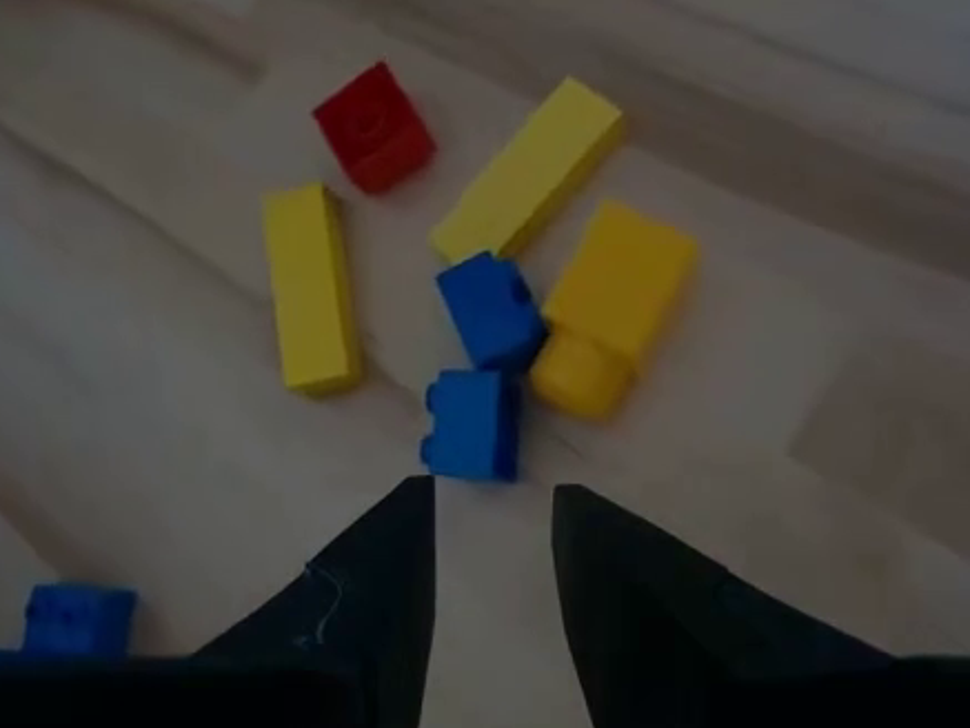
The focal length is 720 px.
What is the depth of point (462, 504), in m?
0.240
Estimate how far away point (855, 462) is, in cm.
20.6
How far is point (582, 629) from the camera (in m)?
0.091
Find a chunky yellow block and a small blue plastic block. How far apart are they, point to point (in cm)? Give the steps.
Chunky yellow block: pixel (571, 132), depth ≈ 23.6 cm
Small blue plastic block: pixel (482, 287), depth ≈ 21.7 cm
Offset across the image ≈ 6.1 cm
Depth offset = 23.6 − 21.7 = 1.9 cm
Total distance = √(offset across the image² + depth offset²) = √(6.1² + 1.9²) = 6.4 cm
